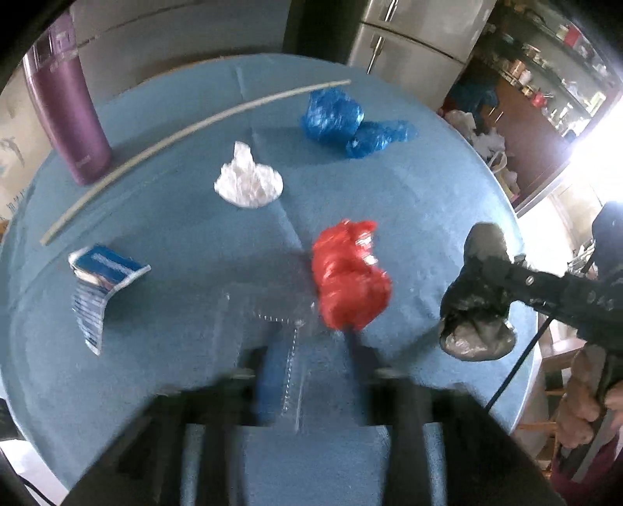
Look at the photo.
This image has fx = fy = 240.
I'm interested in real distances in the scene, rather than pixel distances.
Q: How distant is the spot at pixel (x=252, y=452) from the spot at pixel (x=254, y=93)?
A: about 43.3 cm
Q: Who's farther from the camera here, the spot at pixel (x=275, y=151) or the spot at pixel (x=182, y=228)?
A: the spot at pixel (x=275, y=151)
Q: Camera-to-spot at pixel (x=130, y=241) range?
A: about 16.7 cm
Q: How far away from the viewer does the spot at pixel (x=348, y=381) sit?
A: about 16.0 cm
